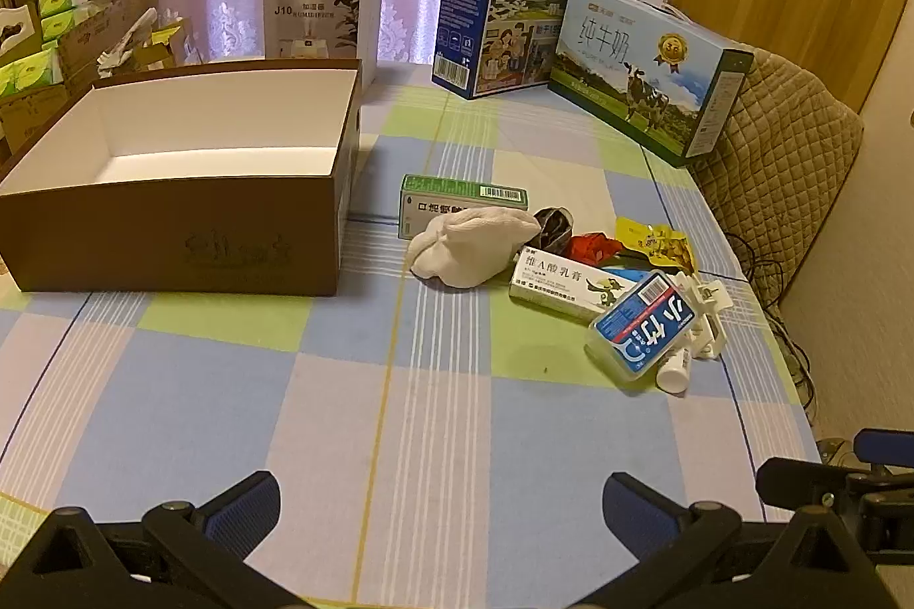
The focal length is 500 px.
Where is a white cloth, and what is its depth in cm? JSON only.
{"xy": [469, 246], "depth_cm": 38.1}
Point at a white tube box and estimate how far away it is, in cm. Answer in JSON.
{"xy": [555, 284], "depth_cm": 39.1}
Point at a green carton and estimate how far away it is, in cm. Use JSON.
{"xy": [461, 192], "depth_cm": 41.7}
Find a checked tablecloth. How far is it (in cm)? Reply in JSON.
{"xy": [349, 414], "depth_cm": 32.5}
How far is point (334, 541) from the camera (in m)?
0.270
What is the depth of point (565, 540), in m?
0.285
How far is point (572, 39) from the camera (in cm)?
63.3
